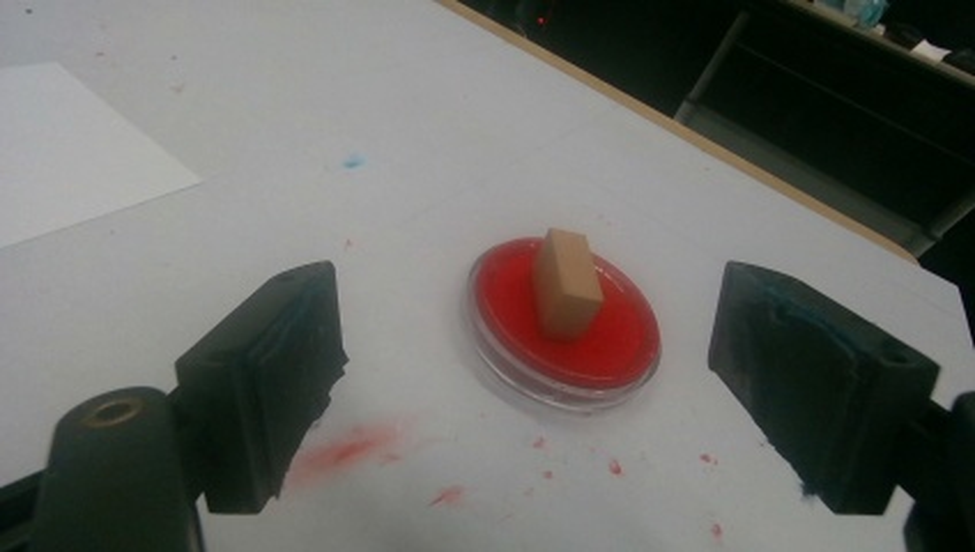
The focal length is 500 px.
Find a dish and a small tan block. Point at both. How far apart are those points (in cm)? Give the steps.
Dish: pixel (599, 359), depth ≈ 17.9 cm
Small tan block: pixel (566, 284), depth ≈ 16.6 cm
Offset across the image ≈ 3.1 cm
Depth offset = 17.9 - 16.6 = 1.3 cm
Total distance = √(offset across the image² + depth offset²) = √(3.1² + 1.3²) = 3.4 cm
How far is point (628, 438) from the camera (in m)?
0.18
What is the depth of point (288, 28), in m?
0.34
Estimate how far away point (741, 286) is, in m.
0.09
